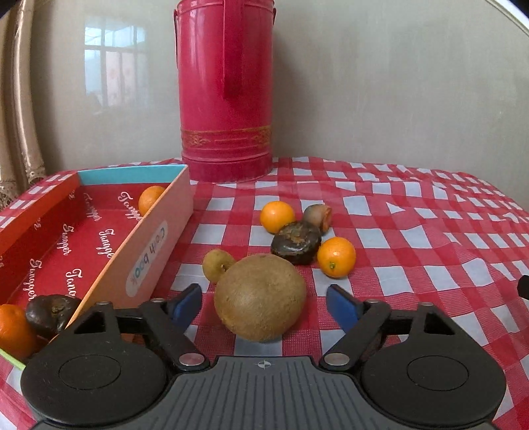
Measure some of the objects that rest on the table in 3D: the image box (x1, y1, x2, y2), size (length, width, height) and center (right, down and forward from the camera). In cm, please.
1. round brown fruit: [214, 254, 306, 342]; [4.8, 4.3, 4.3]; [-0.2, 5.5, 14.1] cm

